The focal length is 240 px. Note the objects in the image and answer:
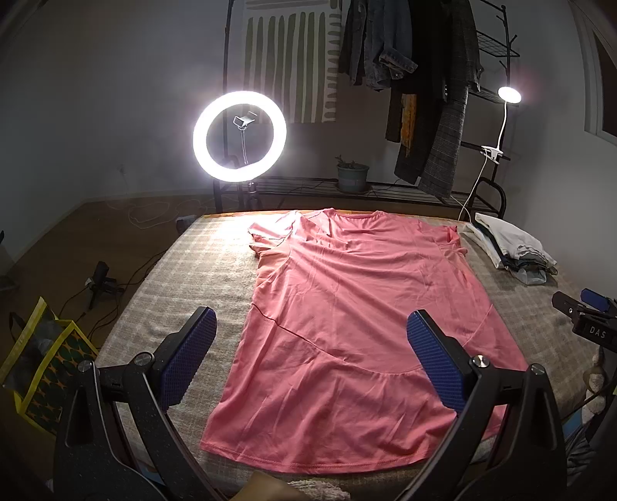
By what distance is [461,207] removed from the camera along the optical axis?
1.037 metres

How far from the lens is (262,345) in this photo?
30.2 cm

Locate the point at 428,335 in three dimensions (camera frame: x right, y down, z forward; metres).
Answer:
(0.052, 0.040, 0.089)

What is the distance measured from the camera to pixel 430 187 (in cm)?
85.5

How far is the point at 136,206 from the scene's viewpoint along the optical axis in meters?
1.522

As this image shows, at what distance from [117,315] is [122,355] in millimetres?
592

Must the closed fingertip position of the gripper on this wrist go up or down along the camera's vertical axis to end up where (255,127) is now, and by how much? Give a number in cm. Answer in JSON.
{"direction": "up", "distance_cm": 35.7}

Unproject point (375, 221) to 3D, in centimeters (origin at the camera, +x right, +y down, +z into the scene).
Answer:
(18.1, -6.2, 62.9)

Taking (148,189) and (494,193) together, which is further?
(148,189)

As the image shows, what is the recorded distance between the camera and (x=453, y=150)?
73.7 centimetres

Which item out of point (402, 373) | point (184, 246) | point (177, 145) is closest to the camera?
point (402, 373)

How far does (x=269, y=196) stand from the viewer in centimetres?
106.1

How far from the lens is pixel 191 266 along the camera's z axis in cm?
47.2

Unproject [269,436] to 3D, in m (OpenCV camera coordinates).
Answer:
(-0.045, 0.215, 0.198)

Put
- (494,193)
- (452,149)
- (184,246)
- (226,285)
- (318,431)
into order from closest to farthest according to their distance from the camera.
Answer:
1. (318,431)
2. (226,285)
3. (184,246)
4. (452,149)
5. (494,193)

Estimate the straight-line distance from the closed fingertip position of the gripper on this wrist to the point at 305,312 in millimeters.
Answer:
243

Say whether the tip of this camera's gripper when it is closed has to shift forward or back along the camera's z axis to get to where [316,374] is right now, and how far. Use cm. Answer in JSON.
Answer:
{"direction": "forward", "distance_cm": 13.9}

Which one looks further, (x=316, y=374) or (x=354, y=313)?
(x=354, y=313)

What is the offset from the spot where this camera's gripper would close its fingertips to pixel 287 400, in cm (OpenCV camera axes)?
(-2.6, 15.1, 10.6)

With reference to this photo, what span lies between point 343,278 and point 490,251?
409mm

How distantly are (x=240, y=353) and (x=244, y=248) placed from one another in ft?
0.904

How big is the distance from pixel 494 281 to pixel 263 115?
72.2cm

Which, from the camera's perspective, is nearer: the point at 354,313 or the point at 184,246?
the point at 354,313

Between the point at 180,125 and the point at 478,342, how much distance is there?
1920 mm

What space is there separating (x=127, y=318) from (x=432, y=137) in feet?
3.830

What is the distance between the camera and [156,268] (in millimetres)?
467

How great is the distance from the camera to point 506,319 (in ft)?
1.048
